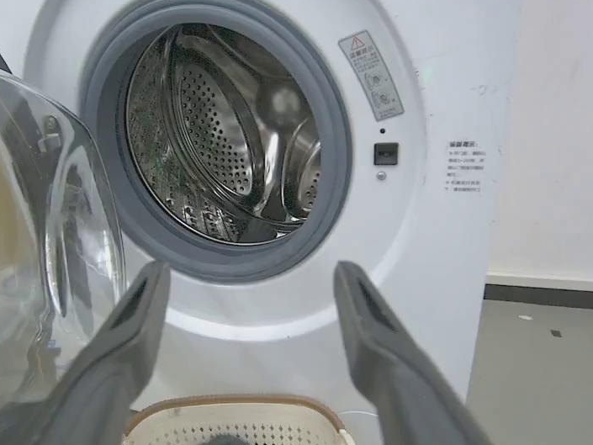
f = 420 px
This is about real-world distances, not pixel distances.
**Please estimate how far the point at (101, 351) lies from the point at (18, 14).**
~529 millimeters

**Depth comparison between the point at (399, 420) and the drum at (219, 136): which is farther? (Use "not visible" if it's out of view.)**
The drum at (219, 136)

